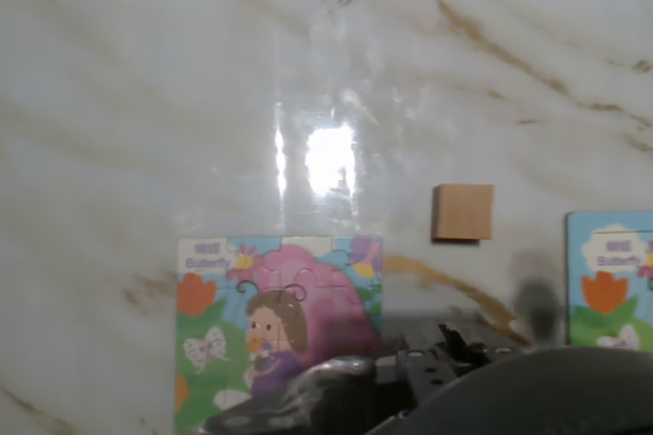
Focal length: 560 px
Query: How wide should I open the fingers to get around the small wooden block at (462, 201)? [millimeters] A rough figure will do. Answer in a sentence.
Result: For the small wooden block at (462, 201), the width is 31 millimetres.
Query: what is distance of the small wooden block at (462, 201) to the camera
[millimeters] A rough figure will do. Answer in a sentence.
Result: Judging by eye, the small wooden block at (462, 201) is 307 millimetres from the camera.
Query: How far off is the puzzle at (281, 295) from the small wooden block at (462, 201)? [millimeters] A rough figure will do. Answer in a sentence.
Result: The distance of the small wooden block at (462, 201) from the puzzle at (281, 295) is about 118 millimetres.
